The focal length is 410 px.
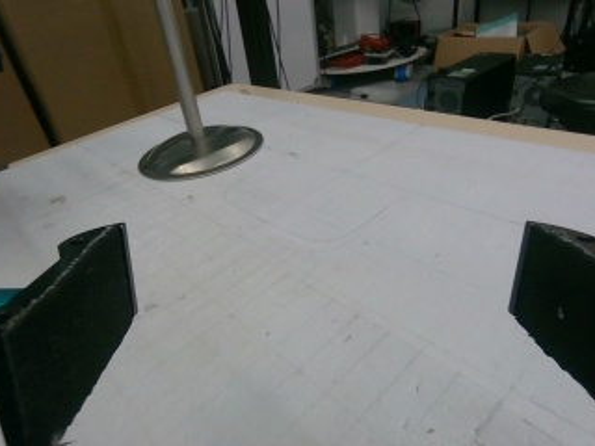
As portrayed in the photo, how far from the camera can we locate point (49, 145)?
5.601ft

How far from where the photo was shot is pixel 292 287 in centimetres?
25.2

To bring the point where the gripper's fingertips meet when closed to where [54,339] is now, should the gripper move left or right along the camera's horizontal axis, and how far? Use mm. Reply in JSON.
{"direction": "left", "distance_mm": 43}

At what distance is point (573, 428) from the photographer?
163 mm

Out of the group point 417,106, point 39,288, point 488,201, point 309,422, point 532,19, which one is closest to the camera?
point 39,288

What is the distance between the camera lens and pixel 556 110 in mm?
1051

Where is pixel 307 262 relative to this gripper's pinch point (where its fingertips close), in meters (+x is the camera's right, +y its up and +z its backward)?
(0.003, -0.020, -0.158)

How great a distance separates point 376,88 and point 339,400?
2.88 meters

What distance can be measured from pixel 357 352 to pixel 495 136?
0.956ft

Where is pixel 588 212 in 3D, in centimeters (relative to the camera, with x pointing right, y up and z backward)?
(19.4, 0.7, -27.7)

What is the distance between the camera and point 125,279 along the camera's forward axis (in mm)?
89

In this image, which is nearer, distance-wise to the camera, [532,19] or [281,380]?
[281,380]

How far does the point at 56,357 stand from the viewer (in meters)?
0.06

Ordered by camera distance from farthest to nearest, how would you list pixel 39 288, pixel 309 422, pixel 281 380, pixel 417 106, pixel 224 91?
pixel 417 106 → pixel 224 91 → pixel 281 380 → pixel 309 422 → pixel 39 288

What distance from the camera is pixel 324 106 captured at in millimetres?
548

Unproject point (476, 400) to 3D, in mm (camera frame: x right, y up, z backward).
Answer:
(77, -76, -177)

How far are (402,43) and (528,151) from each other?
2981 millimetres

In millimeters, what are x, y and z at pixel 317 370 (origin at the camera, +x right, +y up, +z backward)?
(9, -72, -199)

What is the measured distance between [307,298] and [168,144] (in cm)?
33.1

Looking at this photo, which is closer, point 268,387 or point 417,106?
point 268,387

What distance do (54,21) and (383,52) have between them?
2.11 m

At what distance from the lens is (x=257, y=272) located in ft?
0.88

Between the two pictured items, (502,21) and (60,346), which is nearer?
(60,346)

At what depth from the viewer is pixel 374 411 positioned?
0.584ft

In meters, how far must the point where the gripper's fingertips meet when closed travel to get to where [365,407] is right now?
0.10

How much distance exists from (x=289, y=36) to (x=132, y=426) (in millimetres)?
2520

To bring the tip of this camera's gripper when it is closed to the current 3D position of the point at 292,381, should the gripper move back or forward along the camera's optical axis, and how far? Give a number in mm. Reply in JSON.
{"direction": "forward", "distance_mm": 82}
